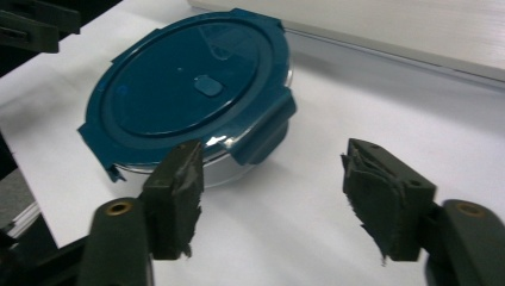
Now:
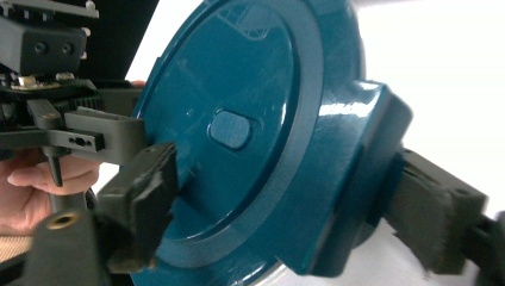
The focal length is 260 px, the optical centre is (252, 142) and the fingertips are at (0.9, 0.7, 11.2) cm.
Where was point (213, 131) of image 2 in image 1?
[196, 83]
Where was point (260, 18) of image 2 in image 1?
[232, 42]
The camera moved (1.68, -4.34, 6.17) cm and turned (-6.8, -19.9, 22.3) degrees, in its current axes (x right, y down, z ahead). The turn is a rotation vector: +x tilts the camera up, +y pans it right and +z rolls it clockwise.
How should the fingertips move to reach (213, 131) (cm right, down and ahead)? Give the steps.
In image 1: (196, 83)
Lens distortion: small
With the camera's turn undone = (196, 83) rotated by (6.8, 19.9, -22.3) degrees = (261, 61)
Shift in y = 61 − 131 = -70 px
Pixels from centre = 61 − 142 = -81 px
Depth = (focal length × move down − pixels from centre × move ahead) / shift = (260 × (-4.34) − (-81) × 6.17) / (-70) = (-1128.4 − (-499.77)) / (-70) = -628.63 / (-70) = 9.0 cm
Right of the camera = (x − centre x) × depth / focal length = (213 − 252) × 9.0 / 260 = -1.4 cm
Down from the camera = (y − centre y) × depth / focal length = (131 − 142) × 9.0 / 260 = -0.4 cm
Offset = (right, down, depth) − fingertips = (-1.4, -0.4, 9.0) − (0.9, 0.7, 11.2) = (-2.3, -1.1, -2.2) cm
Between the fingers? maybe
